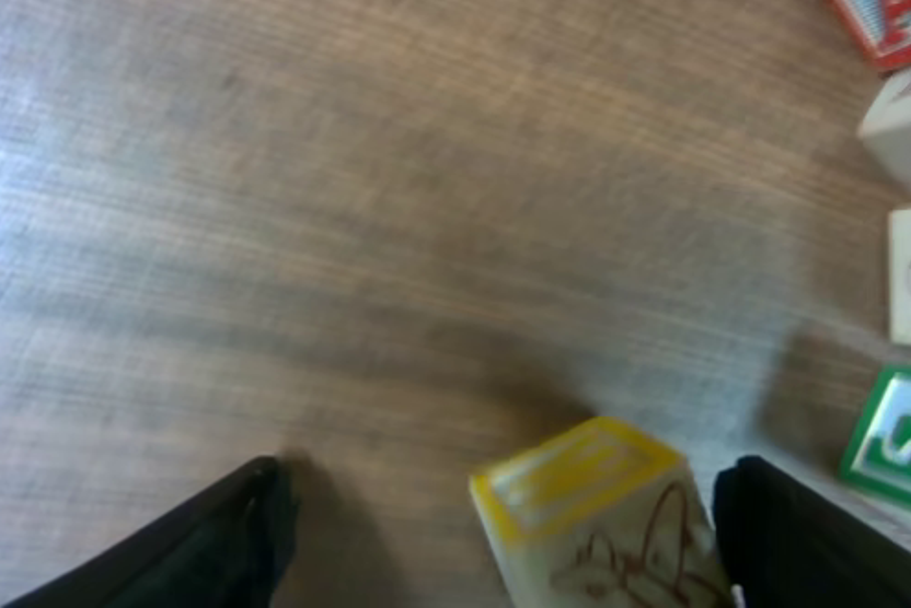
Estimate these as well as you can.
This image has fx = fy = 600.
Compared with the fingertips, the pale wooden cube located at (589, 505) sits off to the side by 12mm to the right.
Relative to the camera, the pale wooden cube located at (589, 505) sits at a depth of 84mm.
